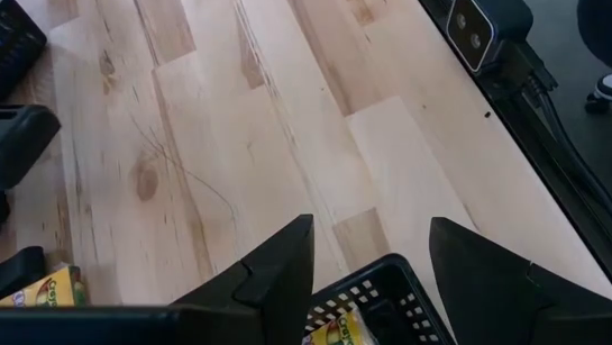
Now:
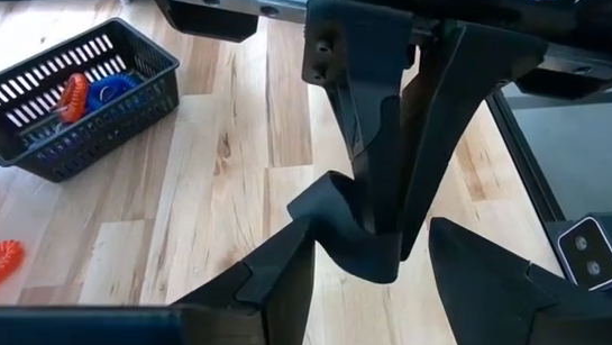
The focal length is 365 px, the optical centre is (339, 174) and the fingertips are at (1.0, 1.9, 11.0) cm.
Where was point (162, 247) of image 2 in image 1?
[76, 176]
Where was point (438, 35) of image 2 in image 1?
out of view
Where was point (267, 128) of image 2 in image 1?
[144, 32]
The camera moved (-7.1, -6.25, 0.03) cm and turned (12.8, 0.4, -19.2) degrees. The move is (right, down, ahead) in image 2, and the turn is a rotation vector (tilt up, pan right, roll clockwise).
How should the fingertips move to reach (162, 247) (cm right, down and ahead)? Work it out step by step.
Same point in image 1: (76, 176)
Lens distortion: small
Corrected for the turn = (76, 176) rotated by (-12.8, -0.4, 19.2) degrees = (73, 169)
Disparity in x = 73 − 162 = -89 px
Pixels from centre = 73 − 339 = -266 px
Depth = (focal length × move right − pixels from centre × move ahead) / disparity = (365 × (-7.1) − (-266) × 0.03) / (-89) = (-2591.5 − (-7.98)) / (-89) = -2583.52 / (-89) = 29.0 cm
Right of the camera = (x − centre x) × depth / focal length = (162 − 339) × 29.0 / 365 = -14.1 cm
Down from the camera = (y − centre y) × depth / focal length = (247 − 174) × 29.0 / 365 = 5.8 cm
From the fingertips = (right, down, depth) − fingertips = (-14.1, 5.8, 29.0) − (1.0, 1.9, 11.0) = (-15.1, 3.9, 18.0) cm
Would closing now pinch that exact spot? no
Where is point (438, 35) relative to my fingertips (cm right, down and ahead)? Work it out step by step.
Same point in image 1: out of view, so can't triangulate
Depth by eye ≈ 12.2 cm
Right of the camera = (x − centre x) × depth / focal length = (438 − 339) × 12.2 / 365 = 3.3 cm
Down from the camera = (y − centre y) × depth / focal length = (35 − 174) × 12.2 / 365 = -4.6 cm
From the fingertips = (right, down, depth) − fingertips = (3.3, -4.6, 12.2) − (1.0, 1.9, 11.0) = (2.3, -6.5, 1.2) cm
Would closing now pinch that exact spot? no
